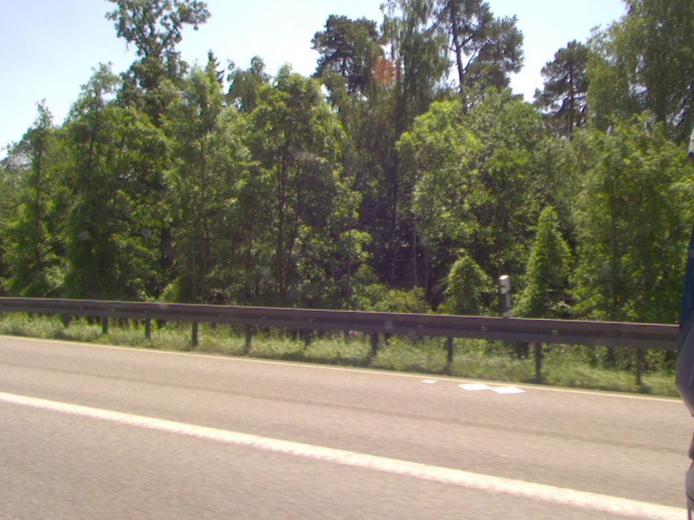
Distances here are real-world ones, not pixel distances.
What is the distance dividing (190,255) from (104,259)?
3.85m

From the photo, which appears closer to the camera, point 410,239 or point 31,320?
point 31,320

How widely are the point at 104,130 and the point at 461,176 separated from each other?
16.5 metres

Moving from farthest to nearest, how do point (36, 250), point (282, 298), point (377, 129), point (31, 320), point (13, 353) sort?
point (36, 250), point (377, 129), point (282, 298), point (31, 320), point (13, 353)

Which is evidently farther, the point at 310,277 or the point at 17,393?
the point at 310,277

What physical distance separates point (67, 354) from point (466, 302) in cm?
1477

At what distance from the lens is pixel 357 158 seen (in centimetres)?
3359

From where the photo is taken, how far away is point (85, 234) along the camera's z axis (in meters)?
29.9

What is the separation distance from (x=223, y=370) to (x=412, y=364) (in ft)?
9.07

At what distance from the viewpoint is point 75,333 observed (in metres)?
14.2

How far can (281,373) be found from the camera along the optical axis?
31.2 feet

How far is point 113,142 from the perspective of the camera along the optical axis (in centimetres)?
2942

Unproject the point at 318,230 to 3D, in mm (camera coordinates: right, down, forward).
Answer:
(-1042, -1062, 25120)

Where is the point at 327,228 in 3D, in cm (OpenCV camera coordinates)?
(-77, -120, 2672)

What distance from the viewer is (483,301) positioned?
23.8 metres

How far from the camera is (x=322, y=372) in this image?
9.44 meters

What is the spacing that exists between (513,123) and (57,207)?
24.2 m

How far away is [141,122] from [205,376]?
2523cm

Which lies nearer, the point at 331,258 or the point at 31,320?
the point at 31,320

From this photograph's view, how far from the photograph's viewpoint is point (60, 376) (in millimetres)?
9209

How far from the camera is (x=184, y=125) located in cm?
2530

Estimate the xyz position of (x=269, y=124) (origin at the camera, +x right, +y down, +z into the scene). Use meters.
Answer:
(-2.95, -4.99, 25.48)

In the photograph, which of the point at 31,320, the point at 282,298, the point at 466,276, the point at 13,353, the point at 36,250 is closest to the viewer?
the point at 13,353
